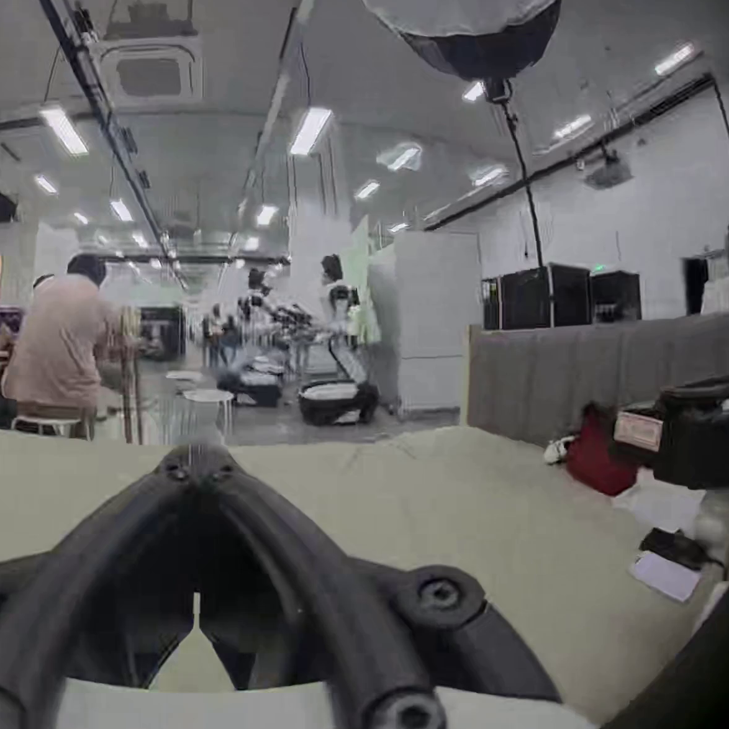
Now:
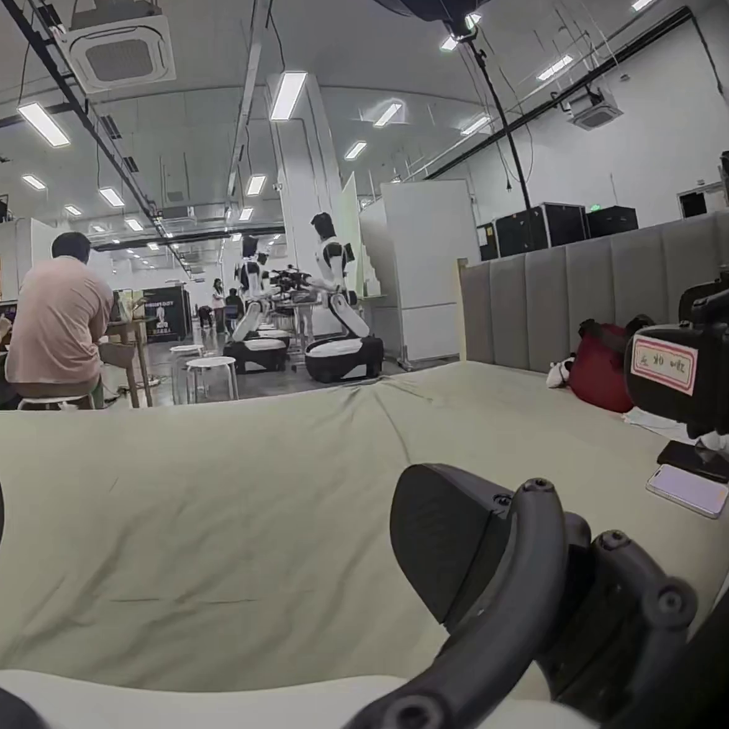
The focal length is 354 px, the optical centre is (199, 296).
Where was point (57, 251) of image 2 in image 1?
[70, 269]
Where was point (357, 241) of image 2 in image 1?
[363, 285]
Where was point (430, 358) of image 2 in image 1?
[423, 409]
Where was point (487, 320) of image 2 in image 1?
[491, 390]
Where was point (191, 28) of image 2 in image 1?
[222, 52]
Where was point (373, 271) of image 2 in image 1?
[375, 315]
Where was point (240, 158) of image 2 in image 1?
[253, 186]
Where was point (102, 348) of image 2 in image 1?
[102, 372]
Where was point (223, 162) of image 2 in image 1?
[235, 188]
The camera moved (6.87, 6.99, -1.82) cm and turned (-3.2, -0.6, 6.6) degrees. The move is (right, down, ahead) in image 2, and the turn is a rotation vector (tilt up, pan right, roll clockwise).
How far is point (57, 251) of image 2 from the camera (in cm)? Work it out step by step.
In image 1: (70, 269)
Lens distortion: too large to triangulate
Depth by eye ≈ 172.7 cm
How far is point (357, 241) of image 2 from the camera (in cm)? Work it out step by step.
In image 1: (363, 285)
Lens distortion: too large to triangulate
Depth by eye ≈ 356.4 cm
